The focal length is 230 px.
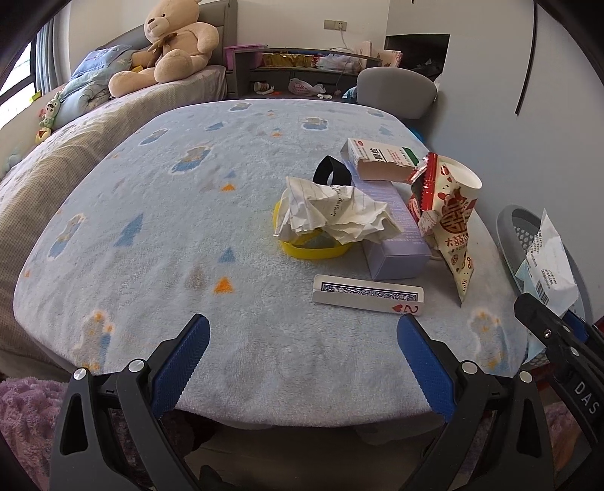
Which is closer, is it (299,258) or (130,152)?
(299,258)

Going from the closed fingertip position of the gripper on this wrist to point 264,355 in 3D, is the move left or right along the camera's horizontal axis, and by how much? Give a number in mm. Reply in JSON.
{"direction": "left", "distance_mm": 25}

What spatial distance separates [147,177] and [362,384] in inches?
14.17

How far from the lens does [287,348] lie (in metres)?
0.144

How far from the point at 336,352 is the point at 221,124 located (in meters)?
0.455

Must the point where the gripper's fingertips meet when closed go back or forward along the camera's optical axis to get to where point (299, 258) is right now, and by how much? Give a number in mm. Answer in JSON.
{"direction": "forward", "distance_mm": 60}

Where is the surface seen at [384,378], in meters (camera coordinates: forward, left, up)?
(0.132, -0.054, -0.079)

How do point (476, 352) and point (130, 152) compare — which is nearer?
point (476, 352)

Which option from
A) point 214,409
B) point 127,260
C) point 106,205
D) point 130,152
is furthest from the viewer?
point 130,152

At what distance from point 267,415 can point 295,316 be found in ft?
0.233

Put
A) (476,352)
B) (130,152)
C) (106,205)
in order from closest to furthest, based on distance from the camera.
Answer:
1. (476,352)
2. (106,205)
3. (130,152)

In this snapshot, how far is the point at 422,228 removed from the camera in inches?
6.18

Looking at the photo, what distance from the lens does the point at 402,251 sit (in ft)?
0.524

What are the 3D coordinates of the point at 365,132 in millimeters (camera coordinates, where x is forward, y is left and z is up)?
(395, -122, 244)

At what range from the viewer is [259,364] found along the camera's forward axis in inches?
5.33

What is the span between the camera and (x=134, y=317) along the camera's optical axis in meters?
0.144

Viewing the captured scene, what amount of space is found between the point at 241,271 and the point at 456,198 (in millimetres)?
176

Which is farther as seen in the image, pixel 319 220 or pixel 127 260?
pixel 127 260

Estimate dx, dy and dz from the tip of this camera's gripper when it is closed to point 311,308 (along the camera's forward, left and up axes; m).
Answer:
(0.033, -0.006, -0.001)

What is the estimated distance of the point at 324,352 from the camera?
0.143 metres

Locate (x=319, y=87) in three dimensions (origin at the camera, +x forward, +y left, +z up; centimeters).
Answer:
(103.7, -9.2, 95.0)

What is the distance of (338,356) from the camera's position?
0.142 meters

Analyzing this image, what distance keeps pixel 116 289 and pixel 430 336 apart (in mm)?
266

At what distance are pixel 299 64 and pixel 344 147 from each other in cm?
163.6

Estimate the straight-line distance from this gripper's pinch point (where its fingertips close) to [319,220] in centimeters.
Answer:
5.9

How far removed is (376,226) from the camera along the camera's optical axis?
0.442ft

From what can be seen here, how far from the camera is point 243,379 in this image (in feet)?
0.419
